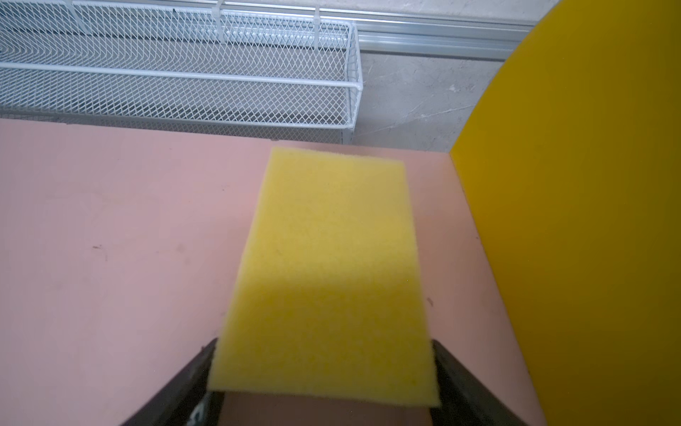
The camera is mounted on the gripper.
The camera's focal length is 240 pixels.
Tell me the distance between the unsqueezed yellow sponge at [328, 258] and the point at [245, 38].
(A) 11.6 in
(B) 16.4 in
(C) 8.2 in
A
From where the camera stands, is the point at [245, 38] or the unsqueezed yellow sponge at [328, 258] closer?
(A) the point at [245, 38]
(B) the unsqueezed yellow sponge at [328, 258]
B
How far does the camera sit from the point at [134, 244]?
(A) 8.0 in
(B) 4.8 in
B
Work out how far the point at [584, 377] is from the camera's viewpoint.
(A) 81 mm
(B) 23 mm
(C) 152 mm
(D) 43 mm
A
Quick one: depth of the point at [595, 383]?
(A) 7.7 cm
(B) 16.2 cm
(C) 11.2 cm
A
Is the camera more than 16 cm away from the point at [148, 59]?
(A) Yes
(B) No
A
